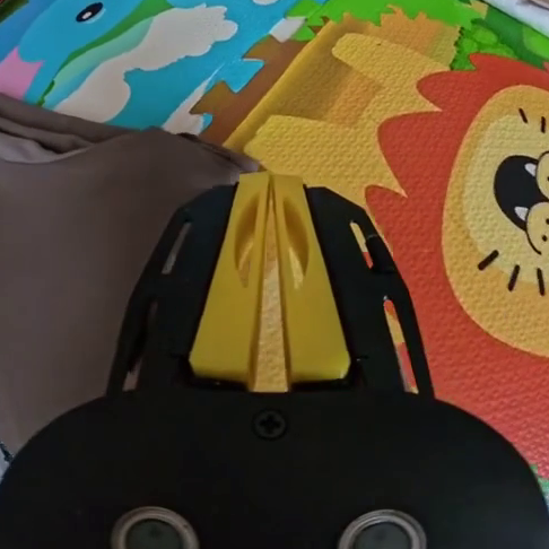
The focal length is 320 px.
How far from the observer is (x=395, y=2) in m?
0.24

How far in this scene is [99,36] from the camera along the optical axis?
0.913 ft

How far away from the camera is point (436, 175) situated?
20.2cm

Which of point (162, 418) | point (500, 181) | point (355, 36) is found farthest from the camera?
point (355, 36)

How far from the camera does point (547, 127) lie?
19.5 cm

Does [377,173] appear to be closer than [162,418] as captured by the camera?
No

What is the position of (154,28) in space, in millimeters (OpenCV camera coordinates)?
(-141, -268, 269)

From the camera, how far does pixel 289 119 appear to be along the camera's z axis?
0.23 metres

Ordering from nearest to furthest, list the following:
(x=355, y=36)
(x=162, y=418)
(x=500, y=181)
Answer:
(x=162, y=418) < (x=500, y=181) < (x=355, y=36)

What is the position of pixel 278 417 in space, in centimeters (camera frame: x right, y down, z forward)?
(0.1, 2.6, 5.6)

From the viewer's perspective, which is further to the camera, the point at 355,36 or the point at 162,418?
the point at 355,36

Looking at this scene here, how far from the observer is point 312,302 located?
0.253 feet

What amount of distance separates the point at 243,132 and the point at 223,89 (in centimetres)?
5.4

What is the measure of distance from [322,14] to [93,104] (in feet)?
0.84

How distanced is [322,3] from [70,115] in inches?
11.40

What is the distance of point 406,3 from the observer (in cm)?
23.6

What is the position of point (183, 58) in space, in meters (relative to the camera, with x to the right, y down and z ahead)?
(-0.092, -0.206, 0.253)

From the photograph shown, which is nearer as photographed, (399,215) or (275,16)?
(399,215)

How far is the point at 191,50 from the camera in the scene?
255 mm

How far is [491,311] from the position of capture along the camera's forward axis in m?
0.18

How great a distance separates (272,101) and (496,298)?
0.731 feet

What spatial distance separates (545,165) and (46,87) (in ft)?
1.70

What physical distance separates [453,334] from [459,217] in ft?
0.26
